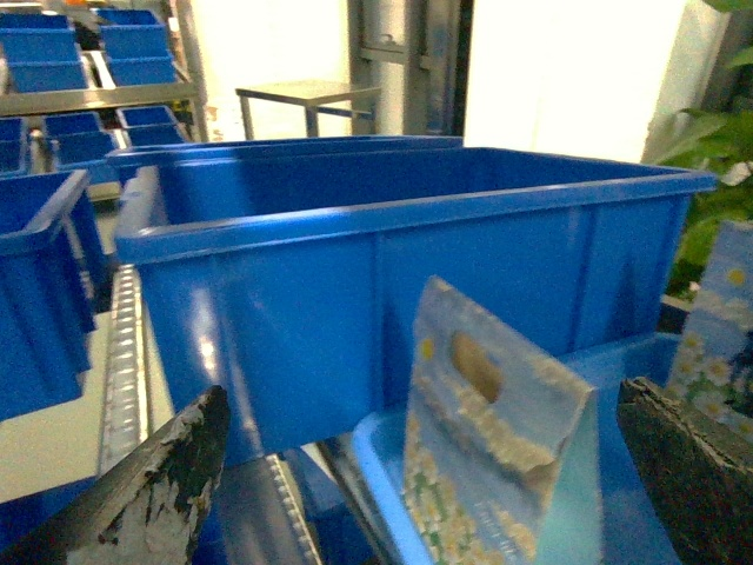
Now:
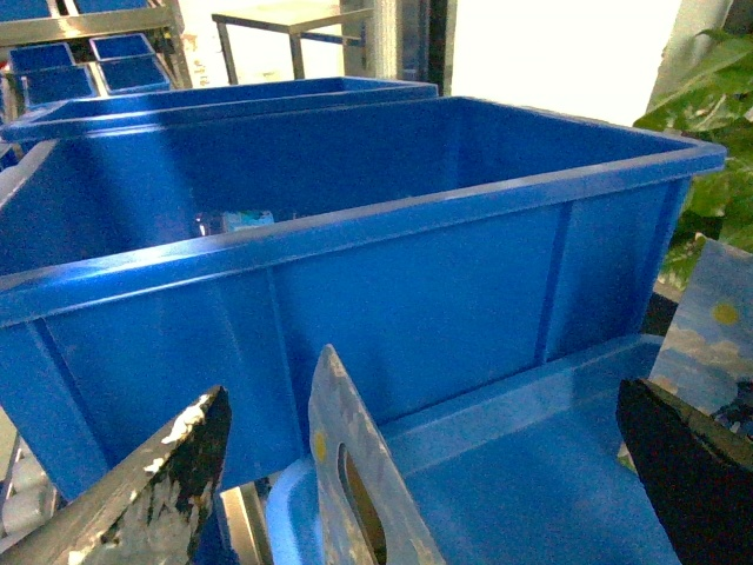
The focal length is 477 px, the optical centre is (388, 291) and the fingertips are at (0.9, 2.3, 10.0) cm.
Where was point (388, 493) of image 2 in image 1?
[503, 340]
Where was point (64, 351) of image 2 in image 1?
[222, 282]
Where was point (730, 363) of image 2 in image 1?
[741, 316]
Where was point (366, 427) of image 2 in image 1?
[476, 311]
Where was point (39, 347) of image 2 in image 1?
[208, 276]
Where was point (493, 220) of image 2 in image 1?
[540, 214]
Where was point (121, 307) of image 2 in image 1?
[273, 252]
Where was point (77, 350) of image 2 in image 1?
[231, 282]
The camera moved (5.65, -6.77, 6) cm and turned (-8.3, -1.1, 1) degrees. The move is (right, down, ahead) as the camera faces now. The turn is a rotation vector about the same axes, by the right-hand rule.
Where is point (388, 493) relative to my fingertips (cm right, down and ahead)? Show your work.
Same point in image 1: (503, 340)
Lens distortion: small
Corrected for the turn = (503, 340) rotated by (8.3, 1.1, -1) degrees = (512, 269)
Shift in y = 269 − 493 = -224 px
Pixels from centre = 269 − 291 = -22 px
Depth = (focal length × move down − pixels from centre × move ahead) / shift = (477 × (-6.77) − (-22) × 6) / (-224) = (-3229.29 − (-132)) / (-224) = -3097.29 / (-224) = 13.8 cm
Right of the camera = (x − centre x) × depth / focal length = (388 − 388) × 13.8 / 477 = 0.0 cm
Down from the camera = (y − centre y) × depth / focal length = (493 − 291) × 13.8 / 477 = 5.8 cm
From the fingertips = (right, down, depth) − fingertips = (0.0, 5.8, 13.8) − (0.9, 2.3, 10.0) = (-0.9, 3.5, 3.8) cm
Is that point where the fingertips would close? no
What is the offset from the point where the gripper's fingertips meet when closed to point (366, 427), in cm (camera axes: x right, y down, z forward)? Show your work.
Same point in image 1: (476, 311)
Lens distortion: small
Corrected for the turn = (476, 311) rotated by (8.3, 1.1, -1) degrees = (486, 240)
Shift in y = 240 − 427 = -187 px
Pixels from centre = 240 − 291 = -51 px
Depth = (focal length × move down − pixels from centre × move ahead) / shift = (477 × (-6.77) − (-51) × 6) / (-187) = (-3229.29 − (-306)) / (-187) = -2923.29 / (-187) = 15.6 cm
Right of the camera = (x − centre x) × depth / focal length = (366 − 388) × 15.6 / 477 = -0.7 cm
Down from the camera = (y − centre y) × depth / focal length = (427 − 291) × 15.6 / 477 = 4.4 cm
From the fingertips = (right, down, depth) − fingertips = (-0.7, 4.4, 15.6) − (0.9, 2.3, 10.0) = (-1.6, 2.1, 5.6) cm
Is that point where the fingertips would close? no
